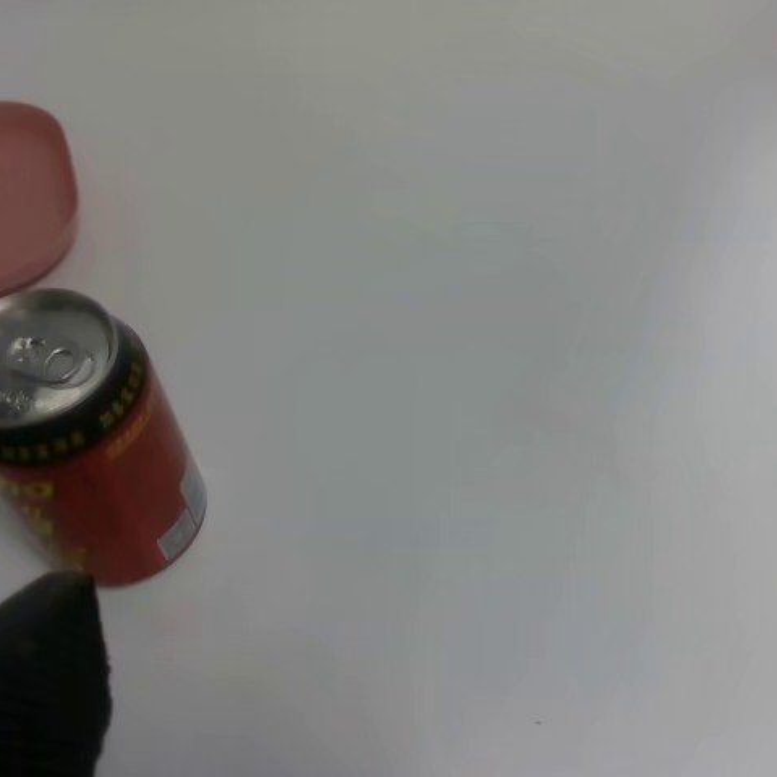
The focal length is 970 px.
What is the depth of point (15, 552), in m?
0.399
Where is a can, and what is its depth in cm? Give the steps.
Position in the image: (73, 433)
Edge pixels: (5, 494), (153, 371)
Apparent size = √((153 − 5)² + (494 − 371)²) = 192 px
Real size ≈ 6.3 cm
Depth = focal length × real size ÷ apparent size = 970 × 6.3 ÷ 192 = 31.8 cm
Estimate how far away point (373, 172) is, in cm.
53.7
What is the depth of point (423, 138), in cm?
55.4
